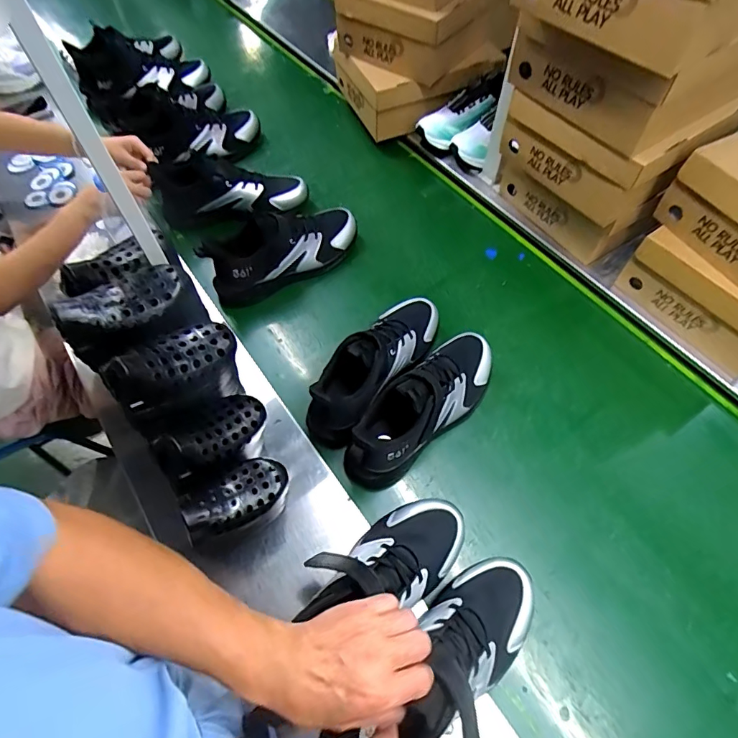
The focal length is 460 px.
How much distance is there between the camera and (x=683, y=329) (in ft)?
2.395

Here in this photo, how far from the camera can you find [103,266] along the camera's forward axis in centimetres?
62.3

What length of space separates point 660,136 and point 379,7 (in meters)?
0.571

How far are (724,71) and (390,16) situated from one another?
570 millimetres

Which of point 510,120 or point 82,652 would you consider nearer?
point 82,652

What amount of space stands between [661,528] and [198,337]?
64.1 centimetres

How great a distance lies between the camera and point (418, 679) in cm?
38.0

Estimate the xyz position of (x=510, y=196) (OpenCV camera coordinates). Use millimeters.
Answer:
(280, -341, 903)

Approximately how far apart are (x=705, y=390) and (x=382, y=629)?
2.178ft

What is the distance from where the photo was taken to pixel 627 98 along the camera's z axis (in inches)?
22.42

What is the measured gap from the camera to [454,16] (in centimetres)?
84.1

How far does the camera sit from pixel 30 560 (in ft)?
0.950

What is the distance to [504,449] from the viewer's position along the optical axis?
2.234ft

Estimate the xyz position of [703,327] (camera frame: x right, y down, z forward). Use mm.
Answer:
(517, -65, 705)

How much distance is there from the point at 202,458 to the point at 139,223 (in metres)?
0.292

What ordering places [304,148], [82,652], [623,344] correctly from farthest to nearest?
[304,148] → [623,344] → [82,652]

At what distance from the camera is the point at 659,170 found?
2.111 ft

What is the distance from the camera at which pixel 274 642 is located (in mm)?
363

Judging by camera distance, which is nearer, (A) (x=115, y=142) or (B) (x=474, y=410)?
(B) (x=474, y=410)

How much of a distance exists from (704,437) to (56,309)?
0.868 meters

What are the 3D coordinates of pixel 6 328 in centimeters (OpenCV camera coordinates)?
(-74.4, -8.3, 93.6)

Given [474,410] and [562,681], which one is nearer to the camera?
[562,681]

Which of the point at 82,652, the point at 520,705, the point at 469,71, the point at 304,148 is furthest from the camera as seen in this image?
the point at 304,148
